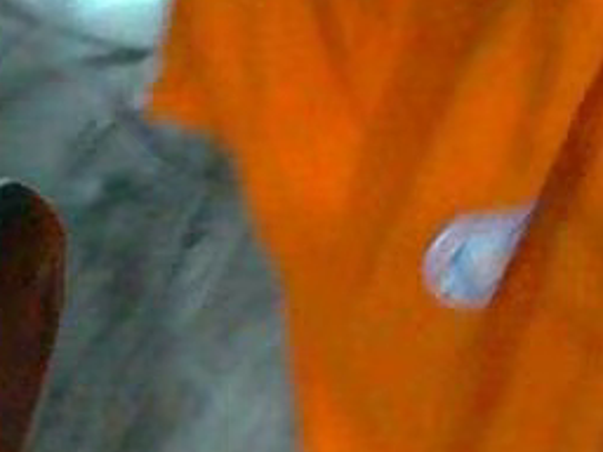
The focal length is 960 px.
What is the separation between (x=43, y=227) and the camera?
0.09m

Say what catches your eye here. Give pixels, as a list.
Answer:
- orange shirt [587, 170]

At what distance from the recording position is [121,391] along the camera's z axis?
1.04 metres

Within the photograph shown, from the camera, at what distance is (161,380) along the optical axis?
1.05 m

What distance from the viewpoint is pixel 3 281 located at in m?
0.08
